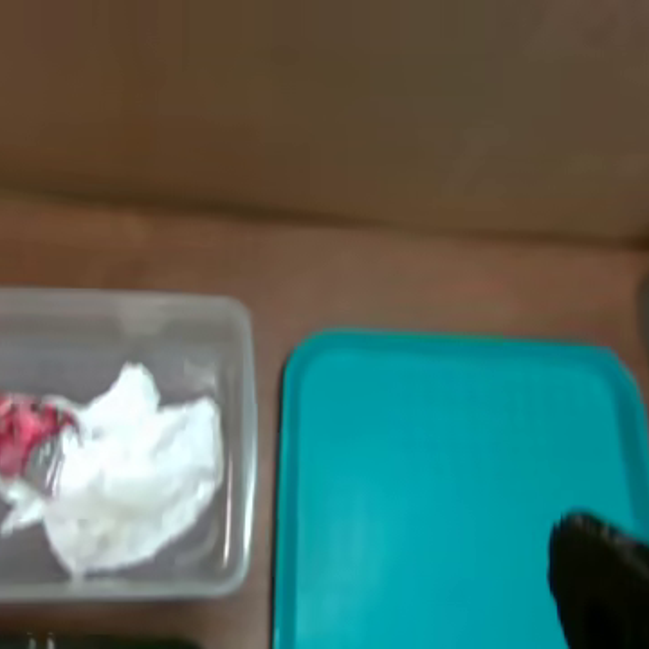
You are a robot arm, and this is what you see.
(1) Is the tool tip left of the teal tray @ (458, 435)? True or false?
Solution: true
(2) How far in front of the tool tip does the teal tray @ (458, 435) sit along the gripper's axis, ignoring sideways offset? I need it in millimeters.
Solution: Estimated 323 mm.
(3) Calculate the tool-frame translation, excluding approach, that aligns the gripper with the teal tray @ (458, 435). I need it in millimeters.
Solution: The gripper should go 151 mm to the right and 220 mm down.
